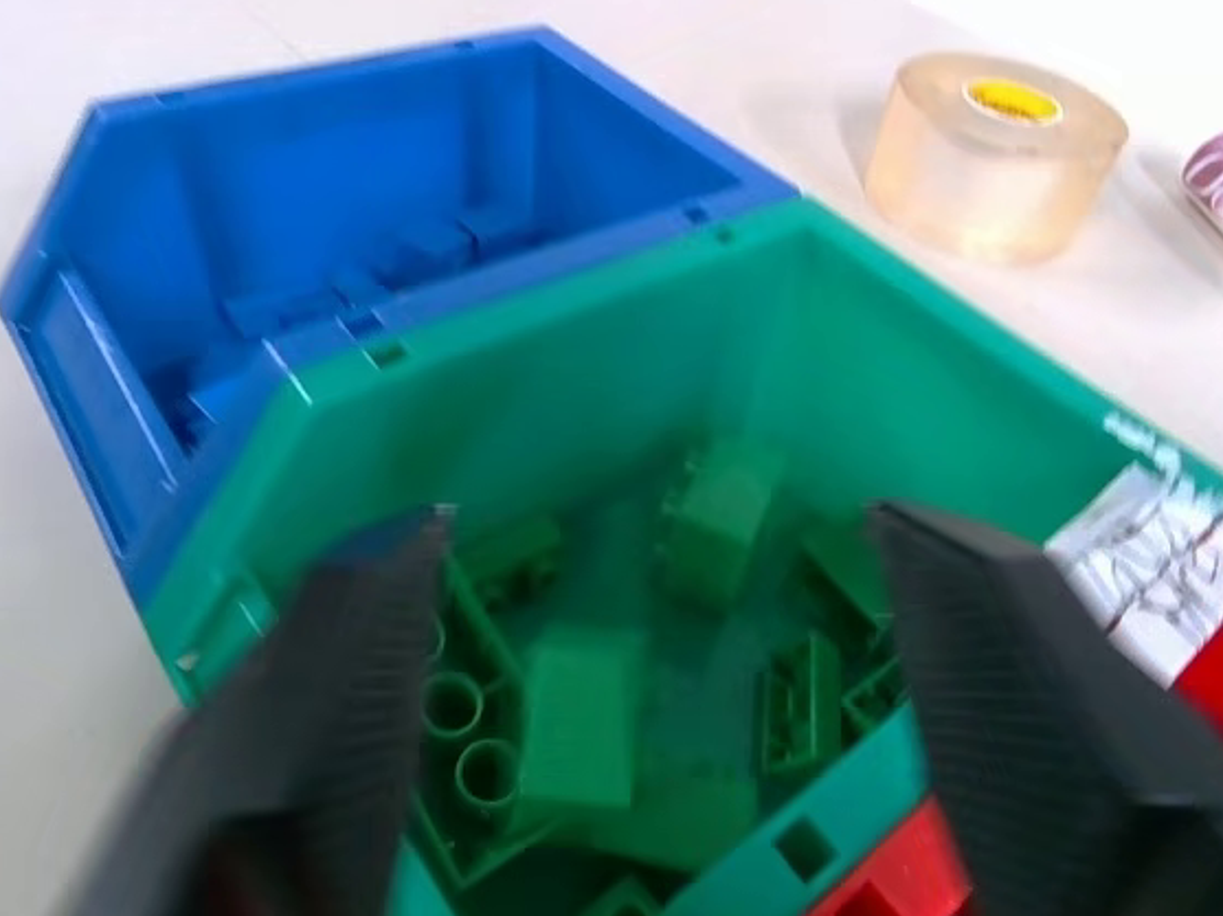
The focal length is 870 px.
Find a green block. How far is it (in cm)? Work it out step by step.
Pixel: (802, 671)
Endpoints: (800, 781), (804, 640)
Apparent span = sqrt((804 - 800)^2 + (781 - 640)^2) = 141 px
Real span ≈ 3.2 cm
Distance = focal length * real span / apparent span = 870 * 3.2 / 141 = 19.7 cm
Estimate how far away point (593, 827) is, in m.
0.162
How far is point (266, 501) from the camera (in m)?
0.154
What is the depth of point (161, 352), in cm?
25.3
